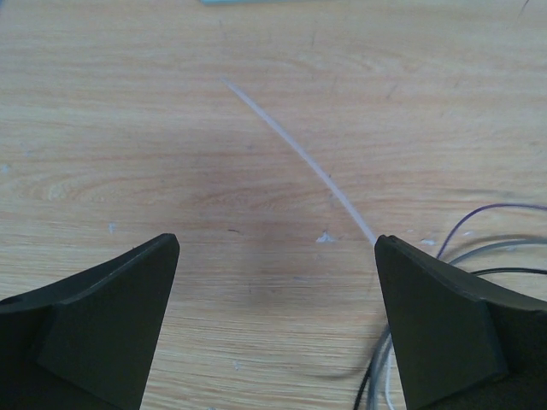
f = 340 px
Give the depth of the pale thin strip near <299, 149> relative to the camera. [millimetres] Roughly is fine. About 242mm
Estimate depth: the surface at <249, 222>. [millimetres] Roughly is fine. About 223mm
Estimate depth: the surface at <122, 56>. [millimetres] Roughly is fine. About 276mm
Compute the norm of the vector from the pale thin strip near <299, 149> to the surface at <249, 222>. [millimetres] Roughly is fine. About 65mm
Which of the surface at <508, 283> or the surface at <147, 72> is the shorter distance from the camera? The surface at <508, 283>
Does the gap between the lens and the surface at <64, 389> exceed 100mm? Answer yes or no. No
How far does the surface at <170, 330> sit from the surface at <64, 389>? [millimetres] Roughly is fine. About 130mm
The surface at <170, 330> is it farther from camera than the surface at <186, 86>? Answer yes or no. No
